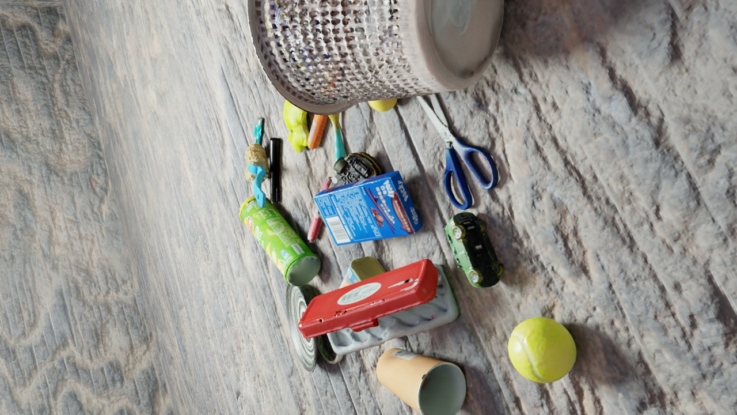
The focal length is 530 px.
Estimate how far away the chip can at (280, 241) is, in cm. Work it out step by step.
Edges: (245, 200), (312, 279)
Real size parallel to the image plane ≈ 19.9 cm
Size in the image = √((312 - 245)² + (279 - 200)²) = 104 px
Distance from the camera = focal length × real size / size in the image = 530 × 19.9 / 104 = 101.4 cm
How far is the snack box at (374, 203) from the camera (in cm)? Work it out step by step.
Edges: (324, 223), (412, 199)
Real size parallel to the image plane ≈ 12.8 cm
Size in the image = √((412 - 324)² + (223 - 199)²) = 91 px
Distance from the camera = focal length × real size / size in the image = 530 × 12.8 / 91 = 74.5 cm
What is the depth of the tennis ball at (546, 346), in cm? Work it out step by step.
Edges: (507, 350), (576, 350)
Real size parallel to the image plane ≈ 7.0 cm
Size in the image = 576 - 507 = 69 px
Distance from the camera = focal length × real size / size in the image = 530 × 7.0 / 69 = 53.8 cm
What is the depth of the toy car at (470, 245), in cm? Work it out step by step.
Edges: (458, 213), (489, 287)
Real size parallel to the image plane ≈ 9.3 cm
Size in the image = √((489 - 458)² + (287 - 213)²) = 80 px
Distance from the camera = focal length × real size / size in the image = 530 × 9.3 / 80 = 61.6 cm
